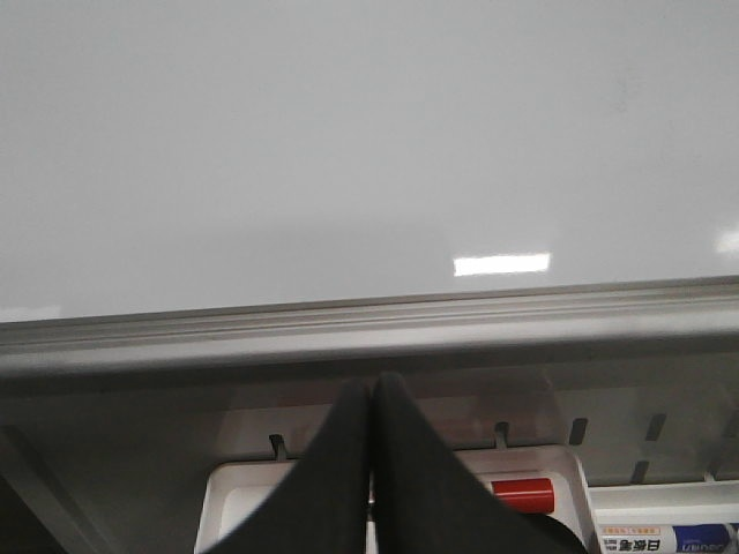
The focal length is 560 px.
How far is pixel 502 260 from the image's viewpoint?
19.2cm

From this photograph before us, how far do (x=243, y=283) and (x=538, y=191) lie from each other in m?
0.106

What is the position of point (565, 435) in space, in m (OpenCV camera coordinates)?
(0.100, 0.090, 0.299)

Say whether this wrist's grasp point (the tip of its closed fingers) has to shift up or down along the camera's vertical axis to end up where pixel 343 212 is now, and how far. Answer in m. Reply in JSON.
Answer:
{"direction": "up", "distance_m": 0.050}

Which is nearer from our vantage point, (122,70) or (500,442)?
(122,70)

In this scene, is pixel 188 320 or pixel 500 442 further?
pixel 500 442

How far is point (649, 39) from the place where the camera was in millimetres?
188

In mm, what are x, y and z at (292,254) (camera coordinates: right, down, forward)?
(-28, -4, 197)

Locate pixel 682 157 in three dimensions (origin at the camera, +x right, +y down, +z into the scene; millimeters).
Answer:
(101, -35, 187)

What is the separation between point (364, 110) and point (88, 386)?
5.57 inches

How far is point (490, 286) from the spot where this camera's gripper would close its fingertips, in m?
0.087

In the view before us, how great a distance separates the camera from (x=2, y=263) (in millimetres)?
204

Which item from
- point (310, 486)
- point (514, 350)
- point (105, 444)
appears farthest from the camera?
point (105, 444)

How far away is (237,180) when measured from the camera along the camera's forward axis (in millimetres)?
198

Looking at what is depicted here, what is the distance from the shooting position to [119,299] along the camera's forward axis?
0.661ft

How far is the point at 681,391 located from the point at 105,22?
28.4 centimetres

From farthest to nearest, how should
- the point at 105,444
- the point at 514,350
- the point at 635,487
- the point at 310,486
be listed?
the point at 635,487 → the point at 105,444 → the point at 514,350 → the point at 310,486

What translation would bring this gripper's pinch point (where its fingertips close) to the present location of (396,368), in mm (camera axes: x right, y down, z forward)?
(7, 6, 86)

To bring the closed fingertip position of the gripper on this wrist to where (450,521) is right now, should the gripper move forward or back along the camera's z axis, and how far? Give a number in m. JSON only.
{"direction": "back", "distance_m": 0.051}

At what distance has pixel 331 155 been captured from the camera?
196mm

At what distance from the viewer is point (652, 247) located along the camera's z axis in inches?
7.40

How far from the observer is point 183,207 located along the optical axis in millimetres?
199

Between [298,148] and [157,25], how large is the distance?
6.5 centimetres

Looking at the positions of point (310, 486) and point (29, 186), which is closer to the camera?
point (310, 486)

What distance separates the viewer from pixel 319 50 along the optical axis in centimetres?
19.6

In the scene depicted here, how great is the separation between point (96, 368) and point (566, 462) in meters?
0.235

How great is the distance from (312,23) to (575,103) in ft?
0.306
